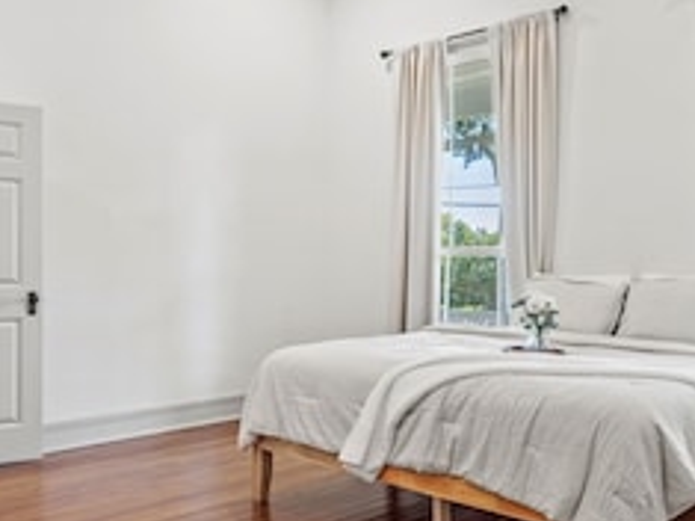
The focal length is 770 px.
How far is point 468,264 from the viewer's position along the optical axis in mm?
5613

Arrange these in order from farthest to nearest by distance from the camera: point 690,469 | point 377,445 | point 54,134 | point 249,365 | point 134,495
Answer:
point 249,365 > point 54,134 > point 134,495 > point 377,445 > point 690,469

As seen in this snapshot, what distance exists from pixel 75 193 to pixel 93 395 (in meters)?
1.29

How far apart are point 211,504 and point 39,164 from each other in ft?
7.67

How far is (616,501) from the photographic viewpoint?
238cm

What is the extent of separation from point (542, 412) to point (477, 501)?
1.43 feet

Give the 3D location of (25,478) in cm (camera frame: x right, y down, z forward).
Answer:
(-174, 118, 422)

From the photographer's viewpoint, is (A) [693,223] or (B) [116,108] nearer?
(A) [693,223]

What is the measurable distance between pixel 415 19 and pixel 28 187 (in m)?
3.05

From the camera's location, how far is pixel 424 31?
5.80m

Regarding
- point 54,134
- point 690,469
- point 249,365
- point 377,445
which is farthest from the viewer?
point 249,365

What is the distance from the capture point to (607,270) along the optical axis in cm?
465

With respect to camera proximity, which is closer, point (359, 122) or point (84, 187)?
point (84, 187)

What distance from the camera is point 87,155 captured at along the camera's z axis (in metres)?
5.02

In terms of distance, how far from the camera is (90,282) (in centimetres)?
503

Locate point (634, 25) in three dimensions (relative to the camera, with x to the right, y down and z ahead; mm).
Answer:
(1726, -1409, 4608)

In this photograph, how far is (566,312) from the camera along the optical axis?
4.28 metres

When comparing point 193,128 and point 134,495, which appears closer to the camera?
point 134,495

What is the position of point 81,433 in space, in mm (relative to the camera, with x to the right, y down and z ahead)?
(-1680, 1099, 4923)

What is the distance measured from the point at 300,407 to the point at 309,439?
0.48 feet

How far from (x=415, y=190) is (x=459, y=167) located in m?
0.37

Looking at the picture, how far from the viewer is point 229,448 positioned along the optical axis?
482 centimetres

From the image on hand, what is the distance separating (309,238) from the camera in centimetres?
639
